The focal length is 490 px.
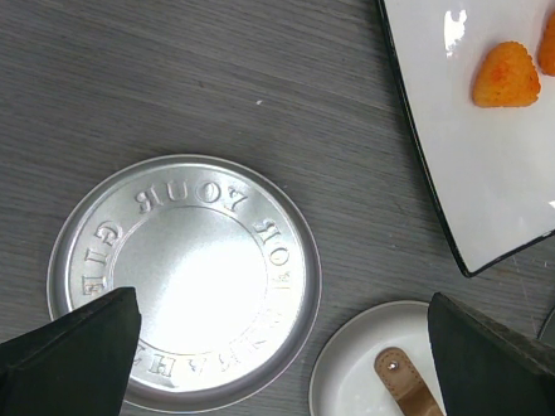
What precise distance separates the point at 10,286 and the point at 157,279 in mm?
72

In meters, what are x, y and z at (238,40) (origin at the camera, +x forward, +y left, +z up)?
(0.253, 0.019, 0.083)

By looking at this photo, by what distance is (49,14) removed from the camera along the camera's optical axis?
0.773ft

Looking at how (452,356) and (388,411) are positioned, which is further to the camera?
(388,411)

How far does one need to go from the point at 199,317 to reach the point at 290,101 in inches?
4.90

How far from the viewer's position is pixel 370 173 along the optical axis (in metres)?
0.274

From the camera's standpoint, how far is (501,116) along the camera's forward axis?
0.272 m

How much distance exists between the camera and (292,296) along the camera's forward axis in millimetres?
273

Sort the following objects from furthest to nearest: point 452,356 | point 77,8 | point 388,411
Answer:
point 388,411 → point 77,8 → point 452,356

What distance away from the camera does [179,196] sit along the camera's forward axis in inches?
10.08

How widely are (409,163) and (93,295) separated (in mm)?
185

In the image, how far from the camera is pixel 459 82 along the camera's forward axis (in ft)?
0.863

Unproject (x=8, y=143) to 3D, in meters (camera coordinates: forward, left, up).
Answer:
(0.239, 0.128, 0.031)

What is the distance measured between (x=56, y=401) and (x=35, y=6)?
202 millimetres

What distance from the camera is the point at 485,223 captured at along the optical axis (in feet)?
0.881

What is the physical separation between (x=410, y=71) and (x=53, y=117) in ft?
0.583

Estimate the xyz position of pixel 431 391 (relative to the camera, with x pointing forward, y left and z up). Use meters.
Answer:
(0.272, -0.088, -0.104)

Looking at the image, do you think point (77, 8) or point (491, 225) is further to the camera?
point (491, 225)

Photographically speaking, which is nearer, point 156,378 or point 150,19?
point 150,19

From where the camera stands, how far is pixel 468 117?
26.7 cm

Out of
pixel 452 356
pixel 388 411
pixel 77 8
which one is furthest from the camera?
pixel 388 411

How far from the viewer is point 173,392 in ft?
0.880

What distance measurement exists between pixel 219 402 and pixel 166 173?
0.131 metres
